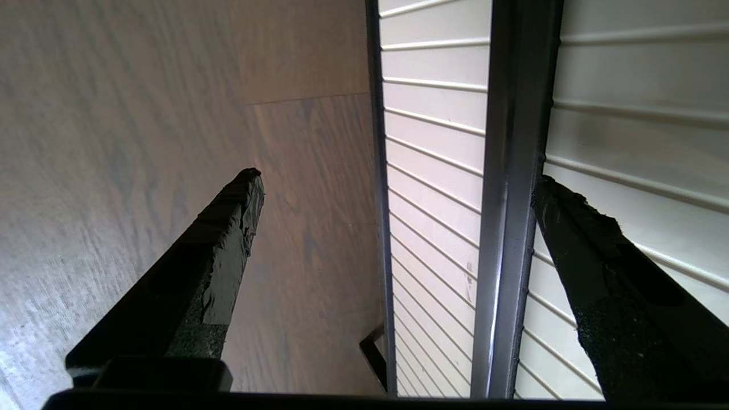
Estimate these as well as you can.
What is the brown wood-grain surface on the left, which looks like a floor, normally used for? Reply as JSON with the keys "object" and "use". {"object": "wood-grain floor", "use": "walking and standing on"}
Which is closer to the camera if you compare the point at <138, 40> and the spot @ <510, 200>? Closer: the spot @ <510, 200>
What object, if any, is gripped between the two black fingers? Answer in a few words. nothing, the gripper is open
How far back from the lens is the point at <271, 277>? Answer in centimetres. I'd estimate 42.5 cm.
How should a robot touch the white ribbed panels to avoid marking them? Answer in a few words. gently, without scraping the ridges
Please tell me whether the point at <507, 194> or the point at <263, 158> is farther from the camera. The point at <263, 158>, it's more distant.
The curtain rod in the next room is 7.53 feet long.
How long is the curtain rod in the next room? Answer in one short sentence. The curtain rod is 7.53 feet long.
